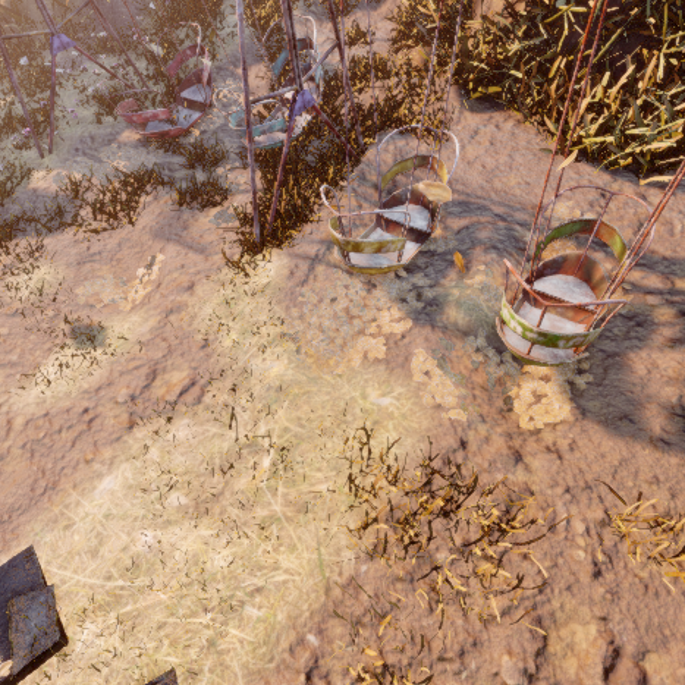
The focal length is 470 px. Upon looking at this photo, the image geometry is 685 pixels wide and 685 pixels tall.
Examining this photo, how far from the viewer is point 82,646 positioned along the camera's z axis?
4.23 metres

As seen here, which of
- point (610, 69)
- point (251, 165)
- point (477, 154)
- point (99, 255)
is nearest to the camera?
point (251, 165)

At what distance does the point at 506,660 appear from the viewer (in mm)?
3924

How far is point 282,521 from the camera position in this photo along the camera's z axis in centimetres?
476

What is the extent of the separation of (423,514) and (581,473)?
5.76ft

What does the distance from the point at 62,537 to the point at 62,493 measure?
50cm

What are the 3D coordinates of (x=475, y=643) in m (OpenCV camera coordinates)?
(1.13, 2.55, 4.02)

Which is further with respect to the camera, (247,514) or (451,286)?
(451,286)

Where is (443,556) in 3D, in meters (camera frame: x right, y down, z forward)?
(0.95, 2.01, 4.44)

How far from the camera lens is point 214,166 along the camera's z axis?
933 centimetres

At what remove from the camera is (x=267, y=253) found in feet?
22.0

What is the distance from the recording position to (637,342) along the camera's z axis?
19.7ft

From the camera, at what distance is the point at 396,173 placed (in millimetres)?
7208

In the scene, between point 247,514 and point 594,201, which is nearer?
point 247,514

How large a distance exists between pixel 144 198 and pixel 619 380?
328 inches

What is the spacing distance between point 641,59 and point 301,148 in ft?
20.5

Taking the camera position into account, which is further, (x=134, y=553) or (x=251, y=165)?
(x=251, y=165)

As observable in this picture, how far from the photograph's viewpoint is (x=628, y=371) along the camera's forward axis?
572cm

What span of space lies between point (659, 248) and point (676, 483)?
12.3 feet

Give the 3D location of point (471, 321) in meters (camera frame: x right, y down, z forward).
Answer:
(1.73, -0.28, 6.32)

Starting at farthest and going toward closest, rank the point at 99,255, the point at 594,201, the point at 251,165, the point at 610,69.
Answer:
1. the point at 610,69
2. the point at 99,255
3. the point at 594,201
4. the point at 251,165

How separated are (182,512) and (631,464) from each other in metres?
4.70

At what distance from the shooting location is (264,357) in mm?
6054
